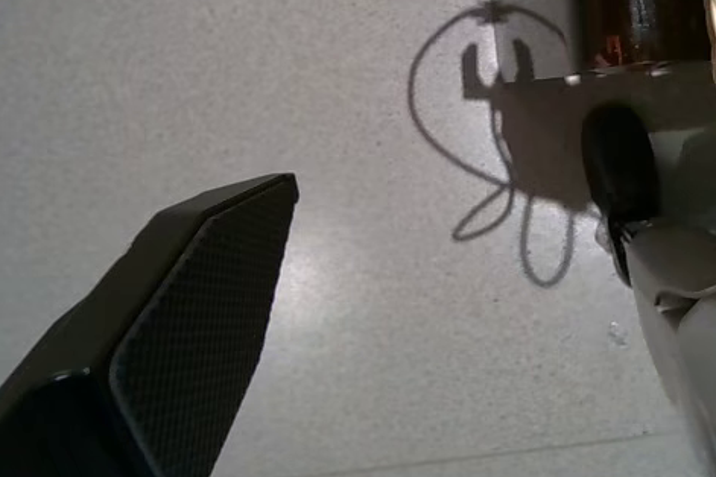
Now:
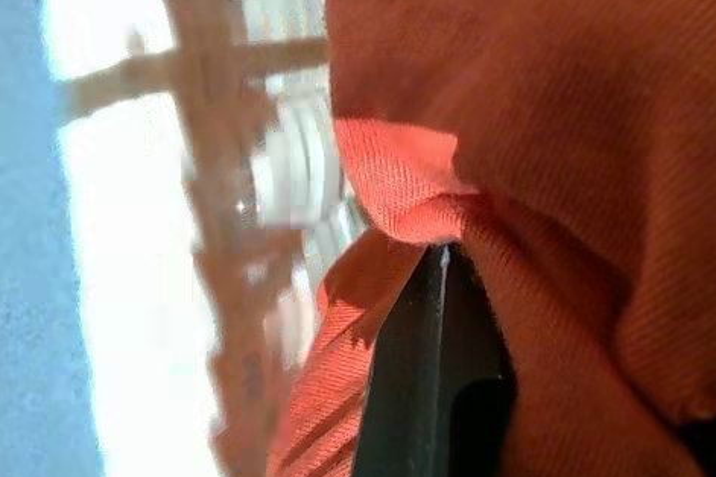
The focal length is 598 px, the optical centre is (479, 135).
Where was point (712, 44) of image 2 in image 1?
out of view
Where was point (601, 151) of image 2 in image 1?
out of view
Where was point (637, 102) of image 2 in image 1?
out of view
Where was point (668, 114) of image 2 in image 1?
out of view
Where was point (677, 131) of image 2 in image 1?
out of view
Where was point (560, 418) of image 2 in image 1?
out of view
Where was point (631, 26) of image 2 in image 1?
out of view
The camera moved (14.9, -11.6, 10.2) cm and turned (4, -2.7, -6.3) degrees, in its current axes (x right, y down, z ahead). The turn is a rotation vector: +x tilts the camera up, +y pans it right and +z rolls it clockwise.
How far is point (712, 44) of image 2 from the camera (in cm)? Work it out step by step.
Match in image 1: out of view, so can't triangulate
Depth by eye ≈ 6.8 cm
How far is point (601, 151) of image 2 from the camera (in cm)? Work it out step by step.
Match in image 1: out of view, so can't triangulate
Depth by eye ≈ 7.1 cm
